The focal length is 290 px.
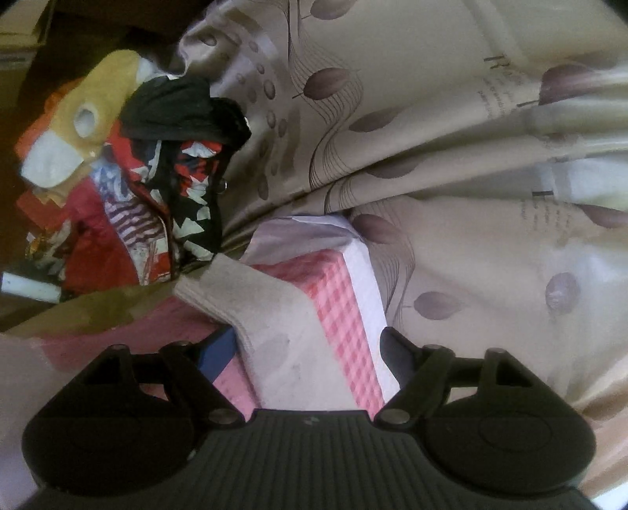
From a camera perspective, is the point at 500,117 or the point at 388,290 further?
the point at 388,290

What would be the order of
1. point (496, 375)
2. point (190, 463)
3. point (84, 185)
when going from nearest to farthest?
point (190, 463) < point (496, 375) < point (84, 185)

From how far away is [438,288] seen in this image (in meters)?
0.442

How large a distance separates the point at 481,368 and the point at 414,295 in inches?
15.86

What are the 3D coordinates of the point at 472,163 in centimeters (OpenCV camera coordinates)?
(19.5, -11.8, 30.8)

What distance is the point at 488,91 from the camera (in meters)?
0.265

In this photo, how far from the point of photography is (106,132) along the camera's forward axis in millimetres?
384

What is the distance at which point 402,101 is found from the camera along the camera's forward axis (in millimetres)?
331

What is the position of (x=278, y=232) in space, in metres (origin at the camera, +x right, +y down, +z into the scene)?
(-0.048, -0.040, 0.416)

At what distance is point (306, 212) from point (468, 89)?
286 mm

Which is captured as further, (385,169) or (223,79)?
(223,79)

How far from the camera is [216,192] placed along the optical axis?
0.519 meters

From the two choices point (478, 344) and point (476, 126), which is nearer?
point (476, 126)

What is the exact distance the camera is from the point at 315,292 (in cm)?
25.4

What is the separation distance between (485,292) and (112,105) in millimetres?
703

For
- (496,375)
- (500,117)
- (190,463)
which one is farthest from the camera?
(500,117)

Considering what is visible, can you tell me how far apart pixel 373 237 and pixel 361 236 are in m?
0.019

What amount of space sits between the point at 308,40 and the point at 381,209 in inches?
11.98

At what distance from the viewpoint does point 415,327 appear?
47.9cm

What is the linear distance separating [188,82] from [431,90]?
40.2 cm

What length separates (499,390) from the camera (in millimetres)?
62

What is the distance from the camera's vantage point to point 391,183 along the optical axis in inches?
14.06

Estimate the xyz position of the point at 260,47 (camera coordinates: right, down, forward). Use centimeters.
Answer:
(-8.7, -36.0, 39.7)
